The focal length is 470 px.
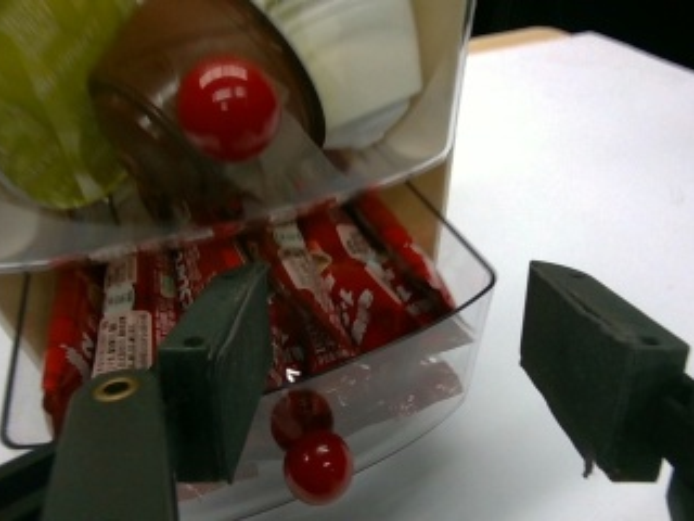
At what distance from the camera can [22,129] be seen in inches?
3.70

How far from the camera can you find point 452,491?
16.5 centimetres

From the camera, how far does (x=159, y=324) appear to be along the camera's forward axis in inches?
4.58

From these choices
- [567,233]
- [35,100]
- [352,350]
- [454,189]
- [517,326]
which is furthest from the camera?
[454,189]

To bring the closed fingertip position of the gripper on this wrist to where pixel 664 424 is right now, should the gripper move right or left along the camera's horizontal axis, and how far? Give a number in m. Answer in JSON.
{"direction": "right", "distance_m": 0.032}

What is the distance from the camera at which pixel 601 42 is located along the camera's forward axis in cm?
52.3

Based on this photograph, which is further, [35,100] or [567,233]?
[567,233]

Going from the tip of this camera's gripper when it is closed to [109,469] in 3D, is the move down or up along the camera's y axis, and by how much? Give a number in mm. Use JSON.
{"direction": "down", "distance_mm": 16}

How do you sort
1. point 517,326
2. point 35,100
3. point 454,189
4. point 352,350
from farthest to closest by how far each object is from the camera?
point 454,189 > point 517,326 > point 352,350 > point 35,100

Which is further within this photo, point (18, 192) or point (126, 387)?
point (18, 192)

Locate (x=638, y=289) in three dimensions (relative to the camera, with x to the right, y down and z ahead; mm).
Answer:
(149, 15, 235)

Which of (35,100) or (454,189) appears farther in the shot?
(454,189)

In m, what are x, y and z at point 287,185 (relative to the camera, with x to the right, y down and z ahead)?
(-0.014, -0.018, 0.115)

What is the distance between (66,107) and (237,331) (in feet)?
0.202

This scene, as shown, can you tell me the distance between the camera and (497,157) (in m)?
0.336

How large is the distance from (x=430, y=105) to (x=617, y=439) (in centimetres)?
8.7

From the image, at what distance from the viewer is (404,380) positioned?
0.128 meters

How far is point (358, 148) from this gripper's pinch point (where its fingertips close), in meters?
0.037

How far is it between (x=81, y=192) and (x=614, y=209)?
289 mm

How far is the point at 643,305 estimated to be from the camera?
0.227 meters

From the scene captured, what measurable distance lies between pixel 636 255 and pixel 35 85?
275 millimetres

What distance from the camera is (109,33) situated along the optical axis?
9.2 cm

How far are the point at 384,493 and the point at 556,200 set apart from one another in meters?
0.213

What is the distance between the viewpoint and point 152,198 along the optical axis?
10.8cm

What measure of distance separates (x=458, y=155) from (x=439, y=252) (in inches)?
8.21

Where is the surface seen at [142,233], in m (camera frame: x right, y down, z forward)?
(-0.049, -0.006, 0.113)

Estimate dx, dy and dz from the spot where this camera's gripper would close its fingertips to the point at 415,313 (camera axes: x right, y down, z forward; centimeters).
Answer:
(0.6, 0.9, 2.4)
